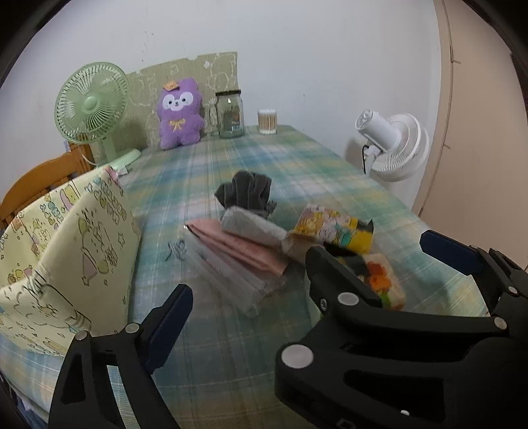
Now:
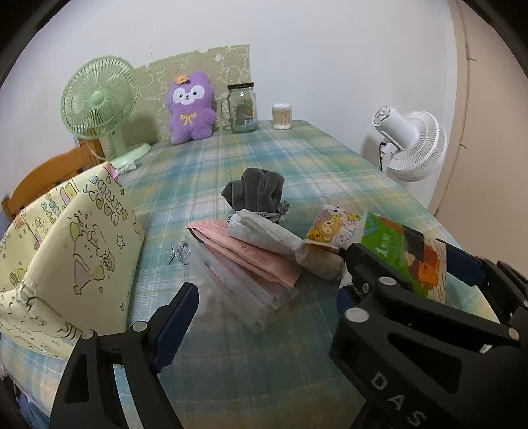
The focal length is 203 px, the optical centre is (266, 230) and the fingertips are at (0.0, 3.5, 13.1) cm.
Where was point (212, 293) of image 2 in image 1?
[209, 283]
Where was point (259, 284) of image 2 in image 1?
[251, 272]
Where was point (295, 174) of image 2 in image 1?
[281, 177]
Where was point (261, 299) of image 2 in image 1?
[254, 285]
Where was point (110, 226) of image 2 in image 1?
[112, 225]
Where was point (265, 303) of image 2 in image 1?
[258, 288]
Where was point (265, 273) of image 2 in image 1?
[256, 262]
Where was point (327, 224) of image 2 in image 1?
[310, 221]
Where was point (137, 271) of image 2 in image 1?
[136, 268]
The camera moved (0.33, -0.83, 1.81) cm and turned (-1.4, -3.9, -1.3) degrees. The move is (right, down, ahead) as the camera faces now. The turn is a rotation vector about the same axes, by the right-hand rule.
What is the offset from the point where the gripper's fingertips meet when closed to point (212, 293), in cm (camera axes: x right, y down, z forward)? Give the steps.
Same point in image 1: (209, 283)
Lens distortion: small
With the camera's turn undone = (209, 283) rotated by (1.4, 3.9, 1.3) degrees = (223, 276)
Shift in y = 276 - 293 = -17 px
Pixels from centre = 276 - 230 = 46 px
Depth = (focal length * move down - pixels from centre * move ahead) / shift = (203 * (-0.83) - 46 * 1.81) / (-17) = (-168.49 - 83.26) / (-17) = -251.75 / (-17) = 14.8 cm
Right of the camera ~ -4.1 cm
Down from the camera ~ 4.8 cm
From the fingertips = (right, down, depth) - fingertips = (-4.1, 4.8, 14.8) - (0.0, 3.5, 13.1) = (-4.1, 1.3, 1.7) cm
Between the fingers? maybe
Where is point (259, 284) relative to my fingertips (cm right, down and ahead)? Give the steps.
Same point in image 1: (251, 272)
Lens distortion: small
With the camera's turn undone = (251, 272) rotated by (1.4, 3.9, 1.3) degrees = (264, 267)
Shift in y = 267 - 284 = -17 px
Pixels from centre = 267 - 230 = 37 px
Depth = (focal length * move down - pixels from centre * move ahead) / shift = (203 * (-0.83) - 37 * 1.81) / (-17) = (-168.49 - 66.97) / (-17) = -235.46 / (-17) = 13.9 cm
Right of the camera = (x - centre x) * depth / focal length = (259 - 266) * 13.9 / 203 = -0.5 cm
Down from the camera = (y - centre y) * depth / focal length = (284 - 230) * 13.9 / 203 = 3.7 cm
From the fingertips = (right, down, depth) - fingertips = (-0.5, 3.7, 13.9) - (0.0, 3.5, 13.1) = (-0.5, 0.2, 0.8) cm
Between the fingers? maybe
